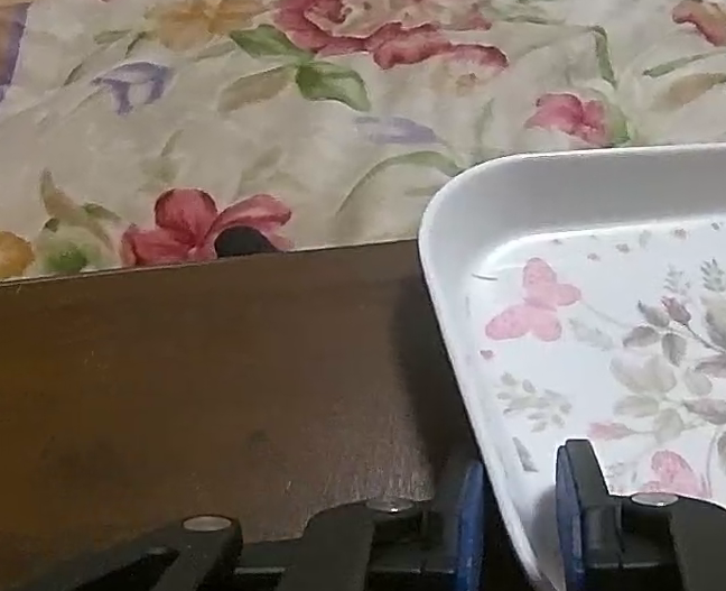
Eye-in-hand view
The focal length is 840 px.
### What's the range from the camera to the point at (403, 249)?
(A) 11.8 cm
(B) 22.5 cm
(B) 22.5 cm

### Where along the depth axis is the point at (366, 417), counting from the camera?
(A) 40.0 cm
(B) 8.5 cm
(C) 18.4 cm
(C) 18.4 cm

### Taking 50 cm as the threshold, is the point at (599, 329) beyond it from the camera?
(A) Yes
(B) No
(B) No

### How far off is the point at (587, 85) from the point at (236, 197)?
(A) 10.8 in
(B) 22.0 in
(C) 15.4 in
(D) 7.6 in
(C) 15.4 in

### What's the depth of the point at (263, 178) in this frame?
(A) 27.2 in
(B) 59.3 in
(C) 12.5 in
(A) 27.2 in

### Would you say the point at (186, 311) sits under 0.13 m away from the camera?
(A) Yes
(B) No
(B) No

